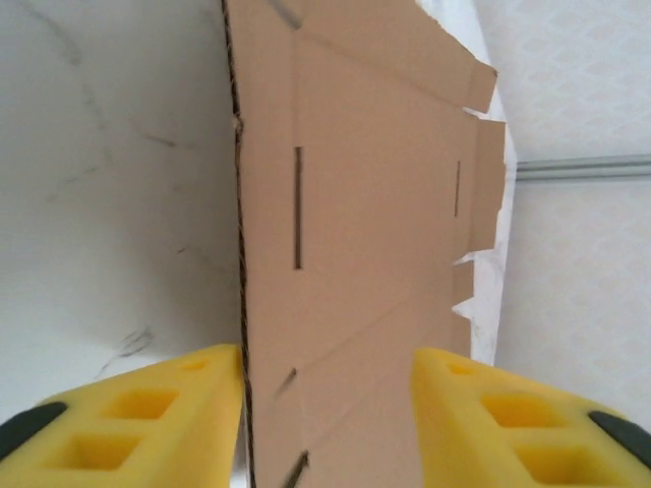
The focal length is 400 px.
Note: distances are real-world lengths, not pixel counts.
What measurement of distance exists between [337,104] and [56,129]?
146mm

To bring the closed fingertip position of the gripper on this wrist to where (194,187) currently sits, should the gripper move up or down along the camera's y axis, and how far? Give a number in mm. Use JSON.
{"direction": "up", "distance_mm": 51}

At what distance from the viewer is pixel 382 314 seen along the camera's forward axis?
11.60 inches

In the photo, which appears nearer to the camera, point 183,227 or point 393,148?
point 183,227

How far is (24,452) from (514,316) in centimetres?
77.2

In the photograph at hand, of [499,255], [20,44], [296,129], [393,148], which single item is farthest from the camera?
[499,255]

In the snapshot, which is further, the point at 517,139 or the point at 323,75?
the point at 517,139

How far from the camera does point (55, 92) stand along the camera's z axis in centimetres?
11.2

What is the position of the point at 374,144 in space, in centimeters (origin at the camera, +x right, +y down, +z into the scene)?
(3.4, -6.5, 26.5)

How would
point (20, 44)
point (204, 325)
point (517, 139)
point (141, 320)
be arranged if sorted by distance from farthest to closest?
1. point (517, 139)
2. point (204, 325)
3. point (141, 320)
4. point (20, 44)

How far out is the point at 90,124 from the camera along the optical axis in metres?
0.12

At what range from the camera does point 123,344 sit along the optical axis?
0.13m

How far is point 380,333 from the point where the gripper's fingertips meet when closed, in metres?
0.21

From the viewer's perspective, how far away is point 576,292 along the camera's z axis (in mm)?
682

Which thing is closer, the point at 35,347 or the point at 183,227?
the point at 35,347

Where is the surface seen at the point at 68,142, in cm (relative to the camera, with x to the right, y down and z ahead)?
(-7.5, -2.9, 11.5)

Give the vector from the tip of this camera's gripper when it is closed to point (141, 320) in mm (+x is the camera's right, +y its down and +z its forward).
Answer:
(-64, -3, 41)

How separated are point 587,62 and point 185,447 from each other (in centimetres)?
65.4

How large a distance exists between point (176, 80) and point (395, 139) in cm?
18.1

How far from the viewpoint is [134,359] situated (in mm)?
135

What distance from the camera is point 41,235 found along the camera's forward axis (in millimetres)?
110

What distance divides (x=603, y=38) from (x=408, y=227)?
401 mm

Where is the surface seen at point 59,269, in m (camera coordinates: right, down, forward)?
(-0.077, 0.008, 0.114)

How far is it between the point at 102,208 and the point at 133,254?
1.8 centimetres

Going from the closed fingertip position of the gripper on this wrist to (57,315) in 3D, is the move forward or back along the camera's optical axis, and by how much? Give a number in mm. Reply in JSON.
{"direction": "forward", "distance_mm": 19}

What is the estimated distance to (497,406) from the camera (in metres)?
0.07

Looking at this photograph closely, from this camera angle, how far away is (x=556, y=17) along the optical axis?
0.48 m
